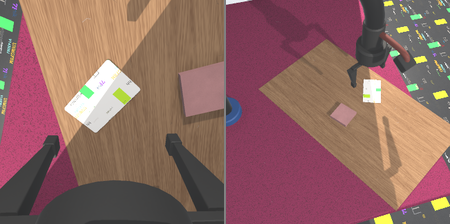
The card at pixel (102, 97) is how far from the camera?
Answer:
The camera sees the card at pixel (102, 97) at a depth of 24.0 cm.
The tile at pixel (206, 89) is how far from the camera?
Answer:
The camera sees the tile at pixel (206, 89) at a depth of 22.1 cm.
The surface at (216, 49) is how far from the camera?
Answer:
The camera sees the surface at (216, 49) at a depth of 21.0 cm.
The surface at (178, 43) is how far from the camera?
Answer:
The camera sees the surface at (178, 43) at a depth of 20.9 cm.
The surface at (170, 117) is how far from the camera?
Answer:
The camera sees the surface at (170, 117) at a depth of 24.9 cm.
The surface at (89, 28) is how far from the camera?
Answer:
The camera sees the surface at (89, 28) at a depth of 20.7 cm.
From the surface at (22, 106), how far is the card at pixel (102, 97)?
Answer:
The distance separating the surface at (22, 106) and the card at pixel (102, 97) is roughly 10.5 cm.
